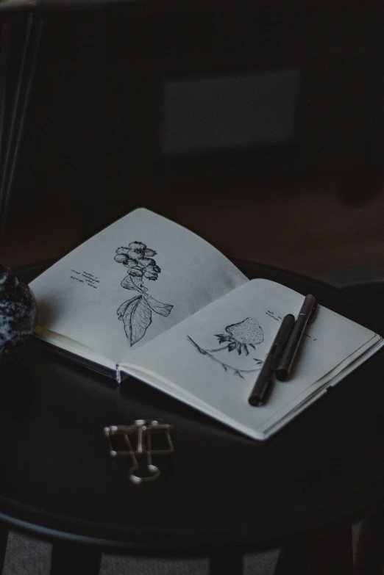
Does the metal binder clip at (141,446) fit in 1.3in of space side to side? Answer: No.
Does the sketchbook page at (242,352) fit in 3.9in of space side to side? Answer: No.
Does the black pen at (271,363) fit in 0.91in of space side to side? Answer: Yes.
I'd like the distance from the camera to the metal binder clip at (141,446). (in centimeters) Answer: 92cm.
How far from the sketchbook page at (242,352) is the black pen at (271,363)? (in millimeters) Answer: 41mm.
